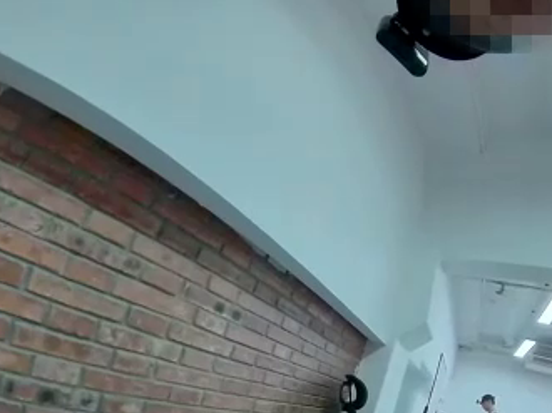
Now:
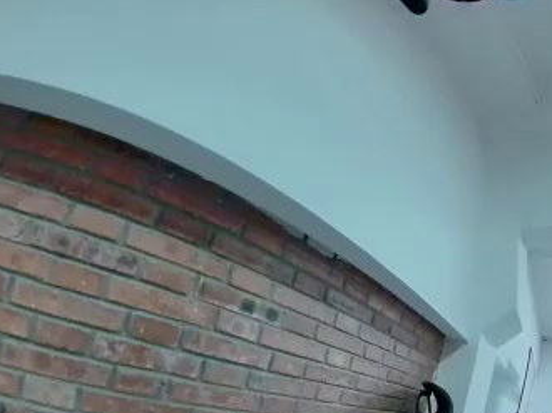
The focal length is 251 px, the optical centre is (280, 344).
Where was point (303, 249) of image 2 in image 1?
[264, 265]
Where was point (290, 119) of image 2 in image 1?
[272, 166]
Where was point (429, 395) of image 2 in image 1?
[350, 385]
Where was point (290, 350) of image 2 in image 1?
[247, 343]
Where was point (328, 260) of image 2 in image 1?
[281, 274]
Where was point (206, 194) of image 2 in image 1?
[197, 215]
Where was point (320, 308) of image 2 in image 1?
[272, 312]
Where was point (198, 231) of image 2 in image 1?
[188, 245]
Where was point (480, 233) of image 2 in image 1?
[407, 257]
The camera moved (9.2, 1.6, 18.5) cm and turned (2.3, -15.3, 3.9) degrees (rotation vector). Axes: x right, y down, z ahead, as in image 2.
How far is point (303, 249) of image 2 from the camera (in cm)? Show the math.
In image 1: (264, 265)
Lens distortion: small
Without the rotation = (264, 265) rotated by (-2.3, 15.3, -3.9) degrees = (326, 274)
Parallax in y = 274 - 249 = 25 px
Pixels from centre = 274 - 344 = -70 px
Depth = (focal length * move down - pixels from centre * move ahead) / parallax = (251 * 1.6 - (-70) * 18.5) / 25 = (401.6 - (-1295)) / 25 = 1696.6 / 25 = 67.9 cm
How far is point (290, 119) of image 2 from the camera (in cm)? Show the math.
In image 1: (272, 166)
Lens distortion: too large to triangulate
Depth by eye ~ 44.8 cm
